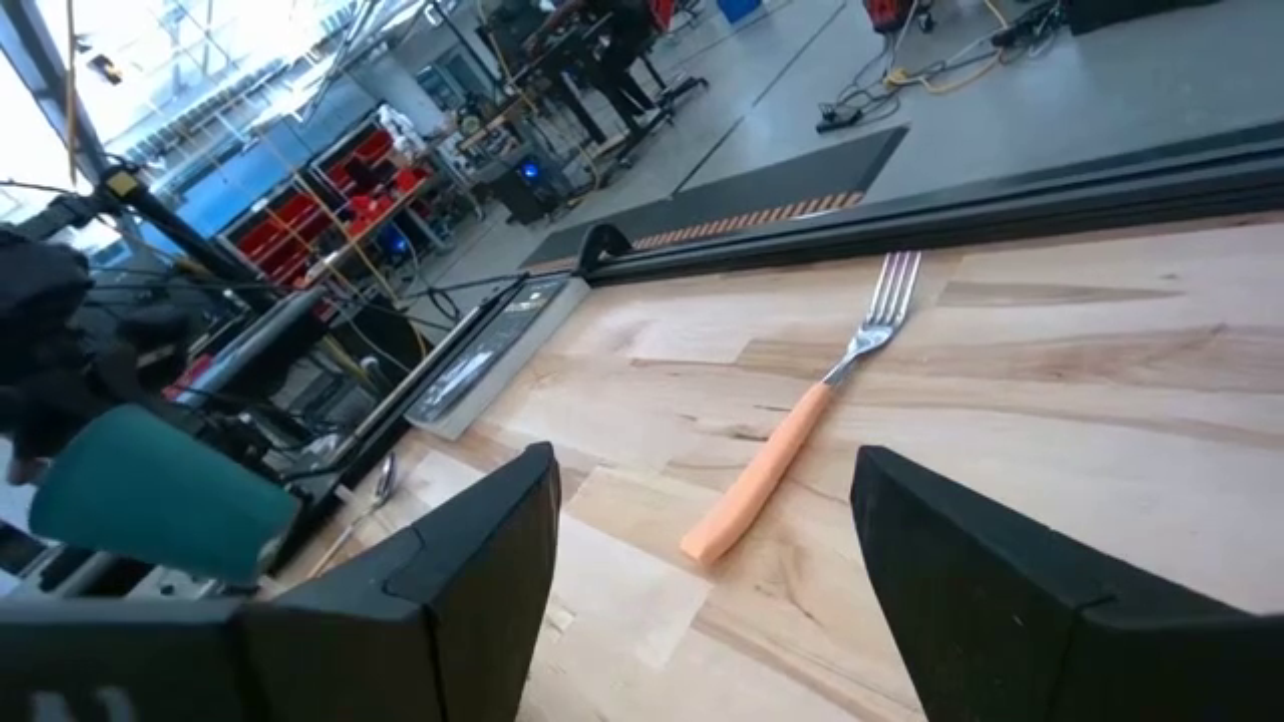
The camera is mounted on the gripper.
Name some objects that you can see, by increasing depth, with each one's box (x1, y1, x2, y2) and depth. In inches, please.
fork with orange handle: [680, 251, 921, 566], 11.9 in
metal spoon: [307, 451, 397, 580], 24.6 in
black floor mat: [524, 126, 907, 271], 110.7 in

